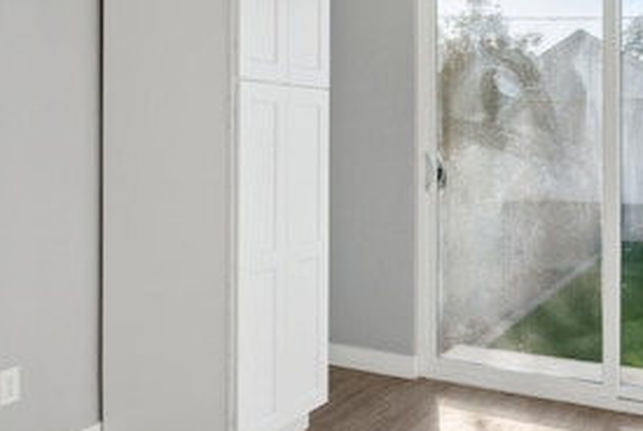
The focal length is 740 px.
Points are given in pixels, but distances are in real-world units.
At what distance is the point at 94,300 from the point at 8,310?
0.41 meters

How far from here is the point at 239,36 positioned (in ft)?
8.70

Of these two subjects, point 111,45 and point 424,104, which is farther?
point 424,104

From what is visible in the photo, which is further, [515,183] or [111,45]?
[515,183]

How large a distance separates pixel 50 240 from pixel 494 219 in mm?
2130

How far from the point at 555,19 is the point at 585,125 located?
53cm

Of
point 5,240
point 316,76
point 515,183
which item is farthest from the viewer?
point 515,183

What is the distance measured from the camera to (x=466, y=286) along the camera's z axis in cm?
390

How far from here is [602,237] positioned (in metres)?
3.46

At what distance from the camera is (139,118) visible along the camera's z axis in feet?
9.49

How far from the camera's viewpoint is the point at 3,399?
2696 millimetres

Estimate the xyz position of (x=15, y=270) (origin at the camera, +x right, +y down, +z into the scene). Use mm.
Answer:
(-1094, 188, 2695)

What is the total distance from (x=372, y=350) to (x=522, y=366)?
0.80 metres

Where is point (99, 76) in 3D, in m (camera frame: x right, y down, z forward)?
(-0.90, -0.57, 2.97)

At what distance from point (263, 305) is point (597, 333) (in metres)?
1.66

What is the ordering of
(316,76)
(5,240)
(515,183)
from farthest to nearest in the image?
(515,183), (316,76), (5,240)

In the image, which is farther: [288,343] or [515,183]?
[515,183]

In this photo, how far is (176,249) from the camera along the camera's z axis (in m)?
2.86

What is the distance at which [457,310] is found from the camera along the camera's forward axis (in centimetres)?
394

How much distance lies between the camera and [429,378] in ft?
13.0

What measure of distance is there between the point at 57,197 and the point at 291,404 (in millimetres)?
1242

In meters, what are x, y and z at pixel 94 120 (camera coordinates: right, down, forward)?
(-0.91, -0.39, 2.97)

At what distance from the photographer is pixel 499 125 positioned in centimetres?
372
